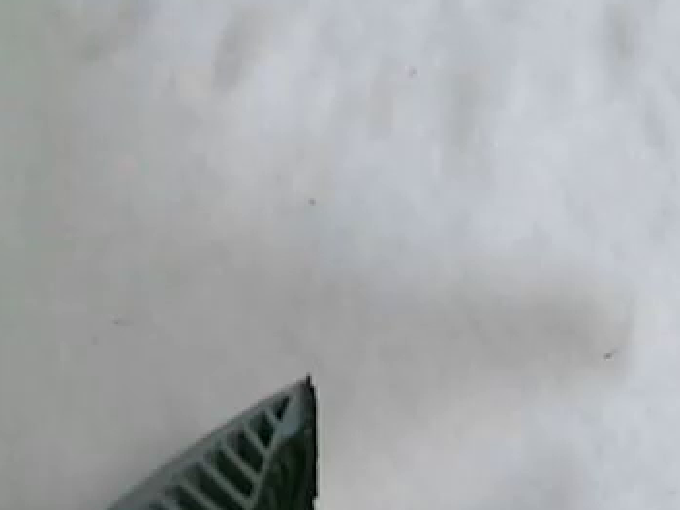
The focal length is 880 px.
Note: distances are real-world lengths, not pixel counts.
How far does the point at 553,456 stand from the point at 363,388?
0.102 feet

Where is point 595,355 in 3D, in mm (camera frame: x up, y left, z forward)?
(-16, -39, 136)

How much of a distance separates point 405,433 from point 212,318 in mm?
37

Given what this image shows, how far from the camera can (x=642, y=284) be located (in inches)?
5.31

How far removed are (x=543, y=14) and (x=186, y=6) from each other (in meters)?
0.06

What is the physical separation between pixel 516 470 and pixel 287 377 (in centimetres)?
3.9

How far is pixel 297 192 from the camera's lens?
0.14 m

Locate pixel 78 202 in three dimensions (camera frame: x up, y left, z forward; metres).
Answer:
(0.009, 0.044, 0.148)

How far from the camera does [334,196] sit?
142 mm

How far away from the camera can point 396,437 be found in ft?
0.46

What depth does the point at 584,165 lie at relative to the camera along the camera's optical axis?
0.14 metres

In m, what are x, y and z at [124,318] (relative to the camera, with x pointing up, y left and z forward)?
(-0.011, 0.036, 0.148)

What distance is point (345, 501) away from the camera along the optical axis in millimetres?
142

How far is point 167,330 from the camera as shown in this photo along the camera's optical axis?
14.7 cm

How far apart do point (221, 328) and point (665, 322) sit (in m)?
0.07

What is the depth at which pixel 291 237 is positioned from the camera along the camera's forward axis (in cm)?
14.3

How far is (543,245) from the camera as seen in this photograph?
0.14 metres

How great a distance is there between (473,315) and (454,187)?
0.067ft
